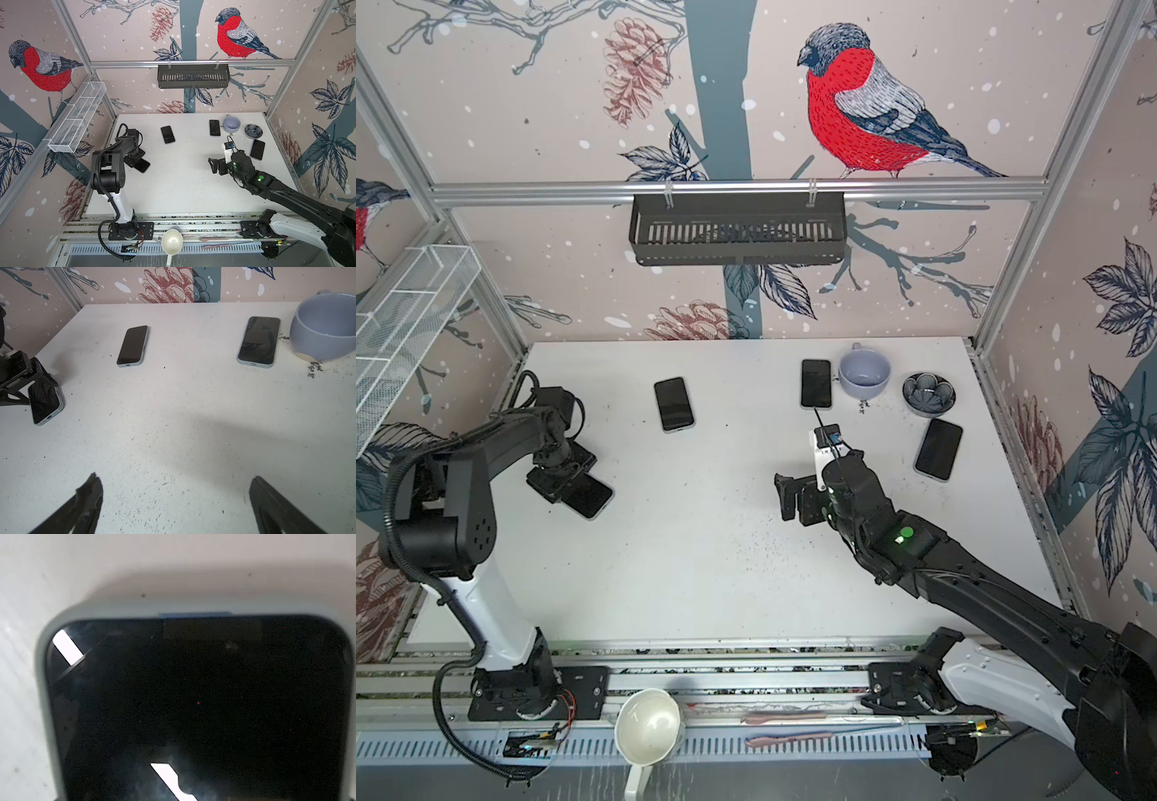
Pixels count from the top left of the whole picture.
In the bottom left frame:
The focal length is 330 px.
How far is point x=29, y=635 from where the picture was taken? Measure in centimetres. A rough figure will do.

about 9 cm

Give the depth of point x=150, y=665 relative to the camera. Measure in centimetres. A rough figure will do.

about 8 cm

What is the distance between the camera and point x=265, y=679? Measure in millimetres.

about 77 mm

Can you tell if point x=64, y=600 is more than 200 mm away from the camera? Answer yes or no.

no

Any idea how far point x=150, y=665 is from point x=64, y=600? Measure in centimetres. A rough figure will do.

about 3 cm

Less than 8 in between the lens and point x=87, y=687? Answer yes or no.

yes

